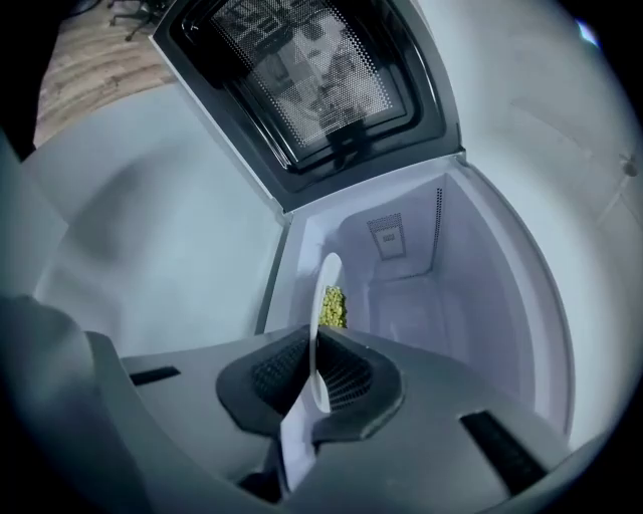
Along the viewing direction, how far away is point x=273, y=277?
187 millimetres

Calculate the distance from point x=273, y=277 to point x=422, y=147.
229 millimetres

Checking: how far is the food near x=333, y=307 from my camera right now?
149 millimetres

